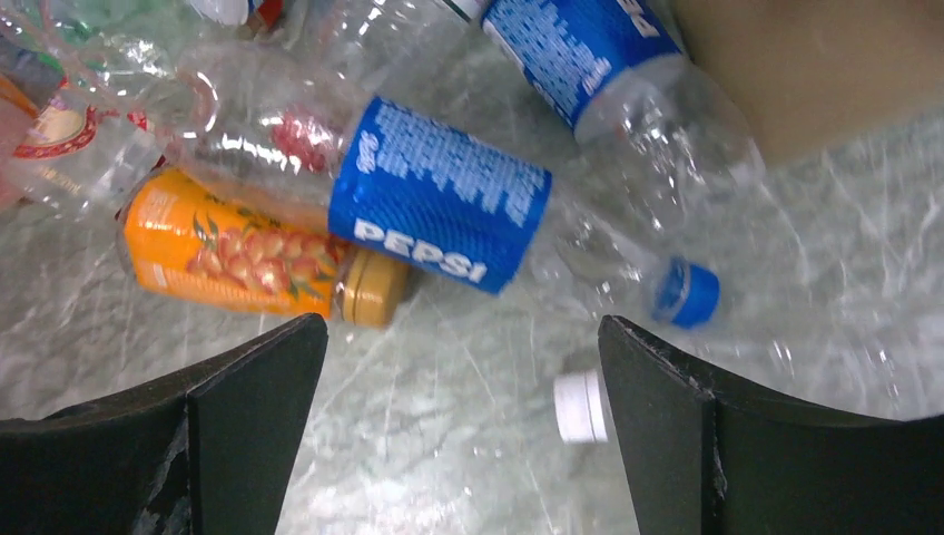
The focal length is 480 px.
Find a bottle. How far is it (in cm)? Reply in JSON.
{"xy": [657, 123], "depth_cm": 19.3}
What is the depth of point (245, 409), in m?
0.101
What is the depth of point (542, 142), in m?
0.252
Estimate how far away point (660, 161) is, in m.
0.192
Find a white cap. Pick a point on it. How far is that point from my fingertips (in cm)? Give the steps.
Where the fingertips would meet: at (462, 326), depth ≈ 14.9 cm
White cap: at (578, 392), depth ≈ 21.4 cm
Ahead = object depth - fingertip depth = 21.4 - 14.9 = 6.5 cm
Right of the fingertips ≈ 4.9 cm
Down from the fingertips ≈ 3.8 cm
Distance = √(ahead² + right² + down²) = √(6.5² + 4.9² + 3.8²) = 9.0 cm
